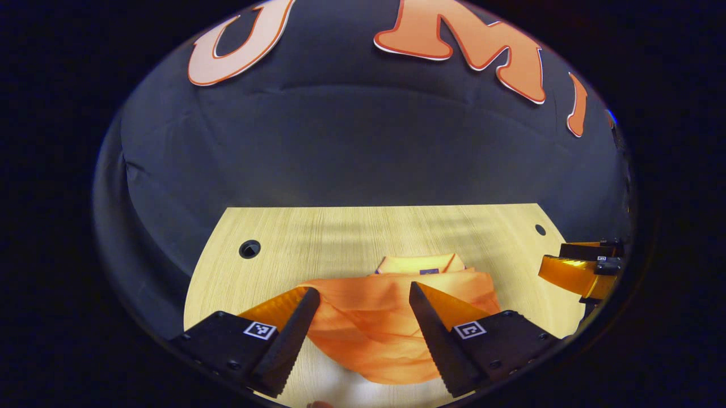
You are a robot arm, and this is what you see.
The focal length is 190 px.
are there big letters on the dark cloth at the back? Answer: yes, there are large orange letters on the dark cloth.
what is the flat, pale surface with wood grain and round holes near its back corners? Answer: a wooden table top
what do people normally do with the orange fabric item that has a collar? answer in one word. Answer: wear
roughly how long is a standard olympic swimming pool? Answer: 50 metres
If I'm looking through this camera, how far away is the surface at (447, 170) (centimetres)? Answer: ~35.8 centimeters.
Check whether the distance from the camera to the surface at (389, 71) exceeds 39 centimeters. Answer: No.
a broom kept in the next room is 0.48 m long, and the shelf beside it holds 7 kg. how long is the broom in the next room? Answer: 0.48 m
